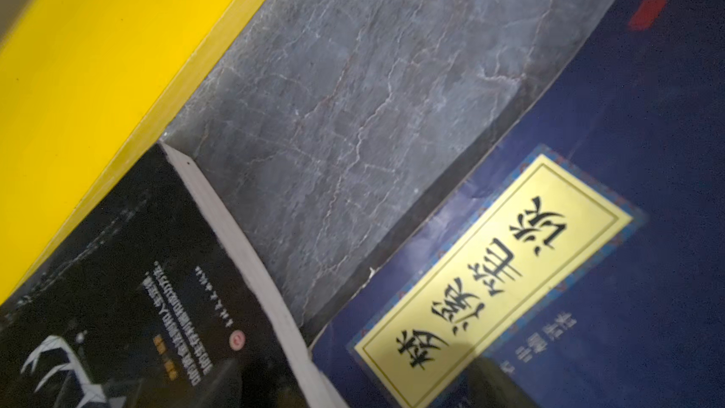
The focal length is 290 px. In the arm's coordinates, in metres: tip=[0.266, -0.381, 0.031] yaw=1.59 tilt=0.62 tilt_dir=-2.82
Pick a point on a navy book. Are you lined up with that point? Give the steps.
Navy book: at (644, 228)
Spot straight below the gripper: (354, 367)
Gap right in the image ~ 0.089 m
Gap up in the image ~ 0.044 m
Image right, in the arm's axes = (cos(yaw), sin(yaw)) = (cos(1.59), sin(1.59)) = (-0.019, 1.000)
Image up, in the arm's axes = (-sin(yaw), cos(yaw)) = (-1.000, -0.019)
Move = gap right * image right + gap up * image up = 0.089 * (-0.019, 1.000) + 0.044 * (-1.000, -0.019) = (-0.046, 0.088) m
Target = tip + move = (0.266, -0.381) + (-0.046, 0.088) = (0.220, -0.293) m
Length of the move = sqrt((-0.046)**2 + 0.088**2) = 0.099 m
Lined up (within 0.02 m)? 0.099 >= 0.02, so no
